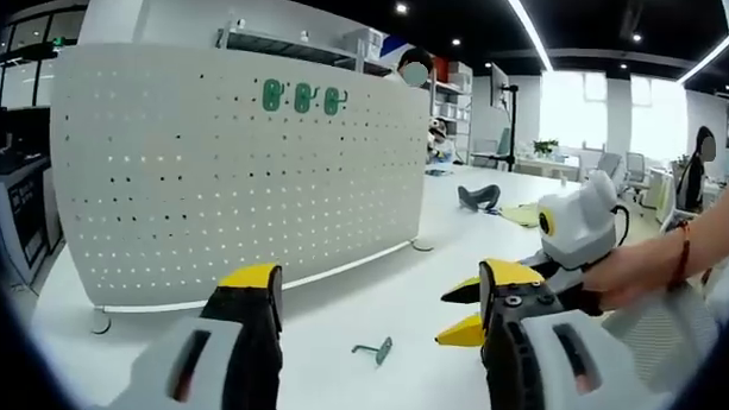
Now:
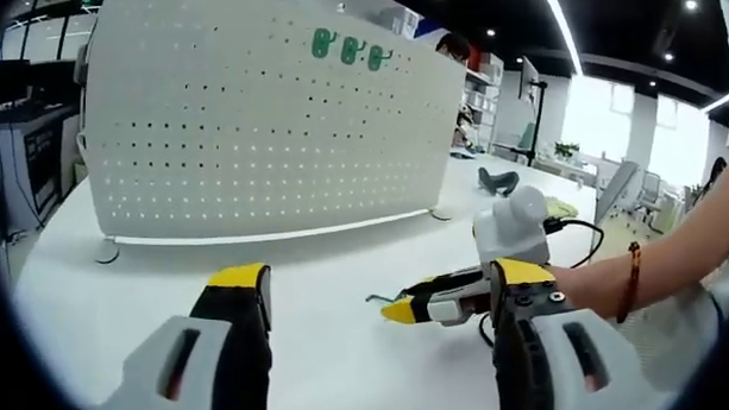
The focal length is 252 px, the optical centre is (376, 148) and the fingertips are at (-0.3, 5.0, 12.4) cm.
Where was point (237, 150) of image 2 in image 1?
[203, 217]
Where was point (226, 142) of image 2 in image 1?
[192, 209]
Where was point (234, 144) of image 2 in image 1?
[200, 211]
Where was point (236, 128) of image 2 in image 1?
[199, 195]
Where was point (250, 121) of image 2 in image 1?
[211, 187]
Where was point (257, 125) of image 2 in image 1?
[219, 189]
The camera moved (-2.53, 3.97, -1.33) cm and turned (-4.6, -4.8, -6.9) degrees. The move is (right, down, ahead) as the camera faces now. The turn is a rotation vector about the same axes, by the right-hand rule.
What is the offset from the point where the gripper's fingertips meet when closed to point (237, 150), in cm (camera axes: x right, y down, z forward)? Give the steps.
Match in image 1: (203, 217)
Lens distortion: too large to triangulate
Depth by eye ≈ 30.8 cm
Right of the camera ≈ -19.0 cm
Down from the camera ≈ 0.3 cm
From the fingertips = (right, down, depth) − fingertips = (-19.0, 0.3, 30.8) − (-0.3, 5.0, 12.4) = (-18.7, -4.7, 18.4) cm
Between the fingers? no
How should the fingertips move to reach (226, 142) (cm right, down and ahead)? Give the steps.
Match in image 1: (192, 209)
Lens distortion: too large to triangulate
Depth by eye ≈ 29.6 cm
Right of the camera ≈ -20.1 cm
Down from the camera ≈ -0.8 cm
From the fingertips = (right, down, depth) − fingertips = (-20.1, -0.8, 29.6) − (-0.3, 5.0, 12.4) = (-19.8, -5.8, 17.2) cm
Between the fingers? no
